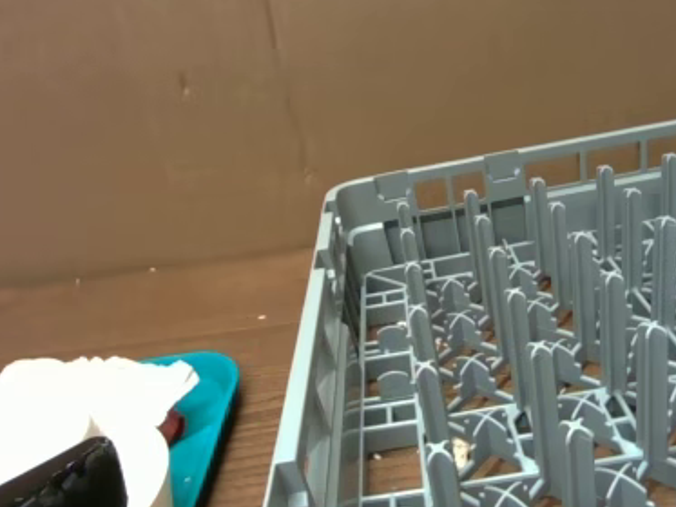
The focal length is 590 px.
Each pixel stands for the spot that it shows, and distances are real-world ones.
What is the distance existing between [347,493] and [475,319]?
200 millimetres

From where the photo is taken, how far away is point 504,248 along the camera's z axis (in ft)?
1.50

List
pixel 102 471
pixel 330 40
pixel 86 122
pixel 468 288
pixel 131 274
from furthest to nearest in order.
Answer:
pixel 131 274, pixel 86 122, pixel 330 40, pixel 468 288, pixel 102 471

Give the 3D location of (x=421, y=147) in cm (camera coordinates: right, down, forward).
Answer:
(8.6, -10.8, 59.5)

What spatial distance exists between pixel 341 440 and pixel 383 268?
0.781 feet

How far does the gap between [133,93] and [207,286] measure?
209 millimetres

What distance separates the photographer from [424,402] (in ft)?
1.11

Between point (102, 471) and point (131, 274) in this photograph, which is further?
point (131, 274)

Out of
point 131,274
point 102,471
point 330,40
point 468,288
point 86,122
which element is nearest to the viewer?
point 102,471

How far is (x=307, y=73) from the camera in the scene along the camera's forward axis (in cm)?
57.9

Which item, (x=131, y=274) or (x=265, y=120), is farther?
(x=131, y=274)

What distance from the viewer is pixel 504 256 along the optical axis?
43.6cm

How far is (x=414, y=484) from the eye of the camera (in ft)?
1.06

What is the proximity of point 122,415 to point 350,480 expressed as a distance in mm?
138

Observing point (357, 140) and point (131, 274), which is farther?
point (131, 274)

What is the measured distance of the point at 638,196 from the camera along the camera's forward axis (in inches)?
15.56

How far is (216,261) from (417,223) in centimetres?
26.9

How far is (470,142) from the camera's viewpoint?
1.916ft

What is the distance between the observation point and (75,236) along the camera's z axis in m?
0.70

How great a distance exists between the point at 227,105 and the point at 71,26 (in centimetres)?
16.3

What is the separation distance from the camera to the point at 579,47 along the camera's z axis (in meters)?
0.53

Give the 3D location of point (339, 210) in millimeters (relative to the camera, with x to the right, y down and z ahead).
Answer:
(3, -35, 495)

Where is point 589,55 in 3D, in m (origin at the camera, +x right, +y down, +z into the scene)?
(0.237, -0.187, 0.530)
